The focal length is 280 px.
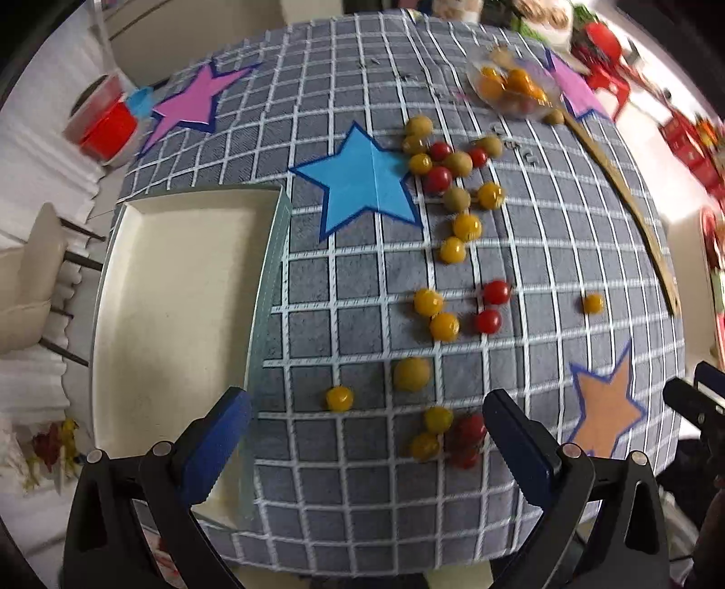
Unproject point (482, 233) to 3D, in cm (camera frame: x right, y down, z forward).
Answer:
(10.5, -6.8, 22.7)

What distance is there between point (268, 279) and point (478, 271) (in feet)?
0.576

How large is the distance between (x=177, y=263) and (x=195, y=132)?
0.634 feet

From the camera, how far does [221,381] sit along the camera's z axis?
21.9 centimetres

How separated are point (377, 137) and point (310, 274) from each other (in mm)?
159

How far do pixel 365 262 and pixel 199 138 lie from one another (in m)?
0.281

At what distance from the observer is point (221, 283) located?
0.758ft

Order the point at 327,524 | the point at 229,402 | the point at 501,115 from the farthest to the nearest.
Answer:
the point at 501,115, the point at 327,524, the point at 229,402

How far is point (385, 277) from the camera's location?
22.7 centimetres

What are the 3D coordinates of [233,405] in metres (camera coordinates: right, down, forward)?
(-0.050, 0.037, 0.094)

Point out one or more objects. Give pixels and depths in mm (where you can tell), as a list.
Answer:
- blue star (366,181): 240 mm
- red-lidded container (104,123)
- grey checked tablecloth (363,290): 226 mm
- clear bowl (512,86)
- cream tray (177,317): 229 mm

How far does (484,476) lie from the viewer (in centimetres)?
19.7

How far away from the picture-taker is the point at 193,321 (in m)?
0.227

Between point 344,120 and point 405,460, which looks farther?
point 344,120

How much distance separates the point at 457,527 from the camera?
189 mm

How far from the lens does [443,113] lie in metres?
0.249

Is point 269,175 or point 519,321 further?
point 269,175

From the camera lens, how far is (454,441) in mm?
204
